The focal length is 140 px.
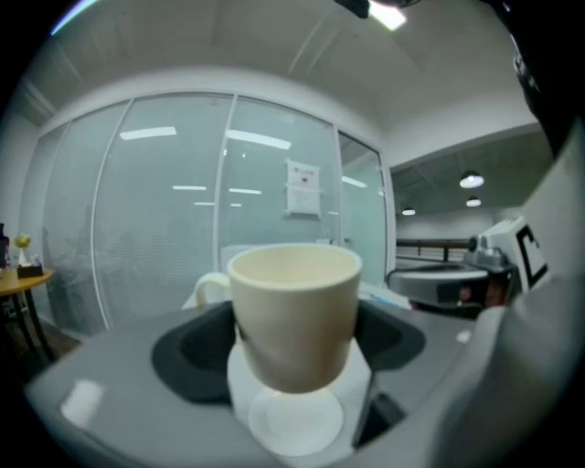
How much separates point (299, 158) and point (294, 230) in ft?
2.116

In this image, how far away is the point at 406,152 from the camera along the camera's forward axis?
1438 millimetres

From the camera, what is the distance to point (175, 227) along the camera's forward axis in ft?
2.475

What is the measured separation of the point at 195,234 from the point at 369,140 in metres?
2.311

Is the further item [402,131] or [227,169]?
[402,131]

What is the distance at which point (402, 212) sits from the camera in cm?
493.2

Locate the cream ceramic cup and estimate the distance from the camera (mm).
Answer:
(294, 309), 48 mm

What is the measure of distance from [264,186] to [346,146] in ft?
4.120

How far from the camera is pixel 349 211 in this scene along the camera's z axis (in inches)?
80.41

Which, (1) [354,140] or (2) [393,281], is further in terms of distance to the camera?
(1) [354,140]

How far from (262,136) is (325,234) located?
101.2 centimetres

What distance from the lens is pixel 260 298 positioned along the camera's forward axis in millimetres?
50

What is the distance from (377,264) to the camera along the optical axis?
5.787 ft

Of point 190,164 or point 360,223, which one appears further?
point 360,223

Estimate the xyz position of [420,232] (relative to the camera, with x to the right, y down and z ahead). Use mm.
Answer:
(5113, -102, 4434)

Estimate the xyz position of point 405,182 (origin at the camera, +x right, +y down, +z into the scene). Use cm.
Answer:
(406.7, -192.8, 403.5)

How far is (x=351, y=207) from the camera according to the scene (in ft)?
6.595

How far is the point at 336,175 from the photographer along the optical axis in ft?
4.216
